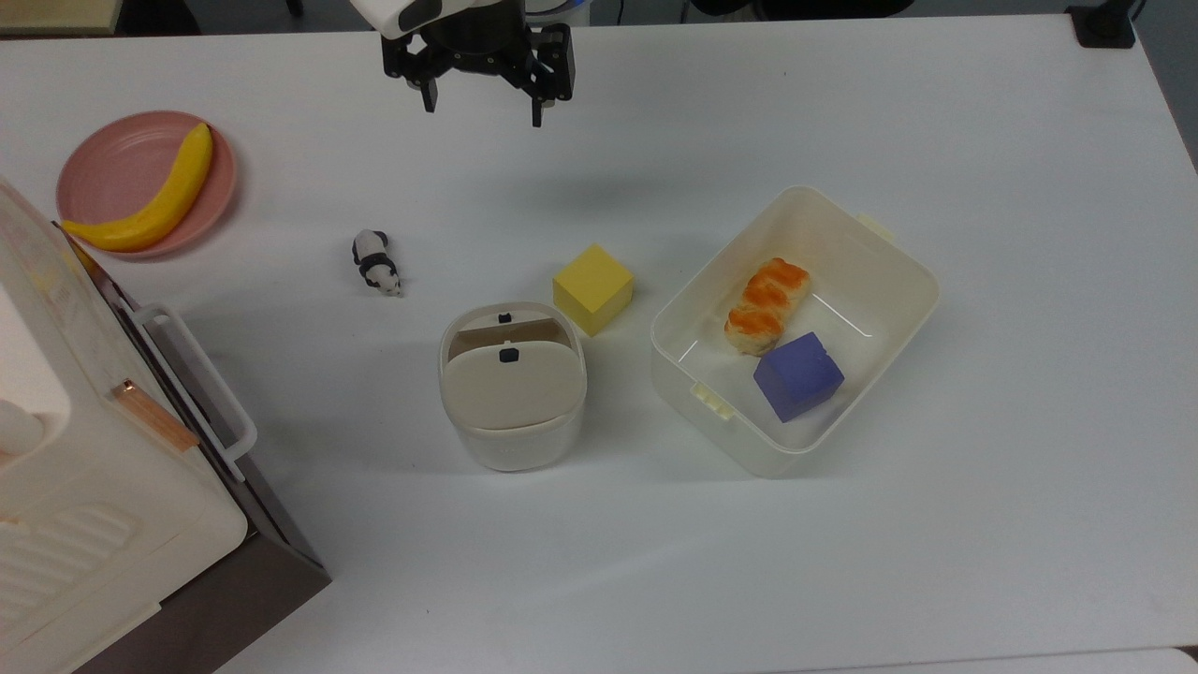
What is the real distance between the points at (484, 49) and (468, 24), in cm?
2.7
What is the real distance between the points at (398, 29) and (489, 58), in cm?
11.0
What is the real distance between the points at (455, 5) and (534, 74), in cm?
14.9
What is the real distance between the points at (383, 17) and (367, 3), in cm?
1.4
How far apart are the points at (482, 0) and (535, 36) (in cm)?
9.0
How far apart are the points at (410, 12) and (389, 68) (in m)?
0.152
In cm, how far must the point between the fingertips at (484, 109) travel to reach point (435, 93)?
4.4
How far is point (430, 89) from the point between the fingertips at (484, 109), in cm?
5.1
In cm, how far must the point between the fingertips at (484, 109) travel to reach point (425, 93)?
5.4
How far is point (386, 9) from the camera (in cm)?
51.9
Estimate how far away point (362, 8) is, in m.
0.526
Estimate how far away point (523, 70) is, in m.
0.665
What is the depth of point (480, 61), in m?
0.650
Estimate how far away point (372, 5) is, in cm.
52.0
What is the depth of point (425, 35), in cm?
63.2
